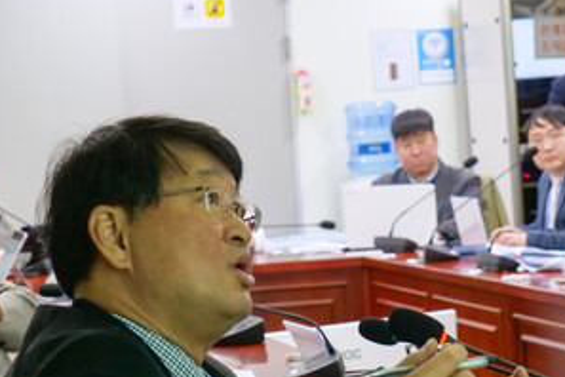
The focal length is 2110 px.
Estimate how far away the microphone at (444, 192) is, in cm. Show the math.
Edges: (375, 179), (458, 243)
Actual size across the view ≈ 40.1 cm
Size in the image = √((458 - 375)² + (243 - 179)²) = 105 px
Distance = focal length × actual size / size in the image = 2110 × 40.1 / 105 = 805.8 cm
